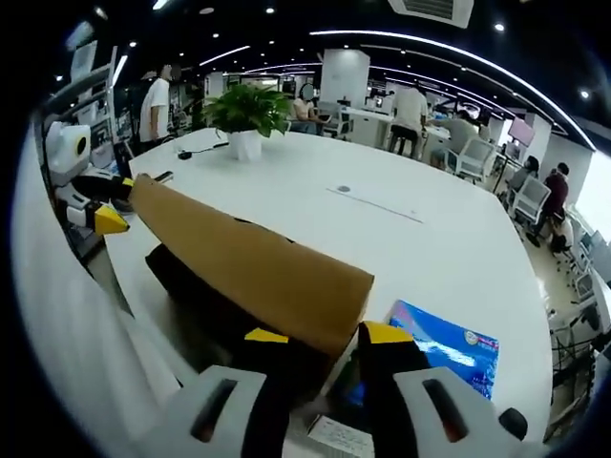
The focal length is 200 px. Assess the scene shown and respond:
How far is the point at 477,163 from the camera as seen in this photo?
184.6 cm

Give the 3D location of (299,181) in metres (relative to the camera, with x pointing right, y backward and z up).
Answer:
(-0.067, -0.613, 0.159)

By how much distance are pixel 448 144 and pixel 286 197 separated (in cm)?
275.8

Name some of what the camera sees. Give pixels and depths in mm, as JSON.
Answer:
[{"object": "blue packet", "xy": [443, 348], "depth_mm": 127}, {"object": "white table", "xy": [449, 249], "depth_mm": 413}]

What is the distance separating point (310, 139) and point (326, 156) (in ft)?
1.053

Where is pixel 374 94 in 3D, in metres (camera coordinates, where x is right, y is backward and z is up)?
(1.415, -4.248, 3.623)

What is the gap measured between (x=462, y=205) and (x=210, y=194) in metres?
0.857

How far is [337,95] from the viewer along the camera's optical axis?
4.245m

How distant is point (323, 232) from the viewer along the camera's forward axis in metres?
0.430

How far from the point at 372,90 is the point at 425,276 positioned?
561.4 centimetres

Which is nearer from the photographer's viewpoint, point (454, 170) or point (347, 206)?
point (347, 206)

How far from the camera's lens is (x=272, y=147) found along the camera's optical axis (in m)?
0.898

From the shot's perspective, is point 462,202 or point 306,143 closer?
point 462,202

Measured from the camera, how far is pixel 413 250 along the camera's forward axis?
15.94 inches

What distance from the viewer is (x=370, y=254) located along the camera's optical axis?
389 mm

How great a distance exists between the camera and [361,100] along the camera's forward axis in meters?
4.291

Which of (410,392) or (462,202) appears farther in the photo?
(462,202)

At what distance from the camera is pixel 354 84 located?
3996 mm
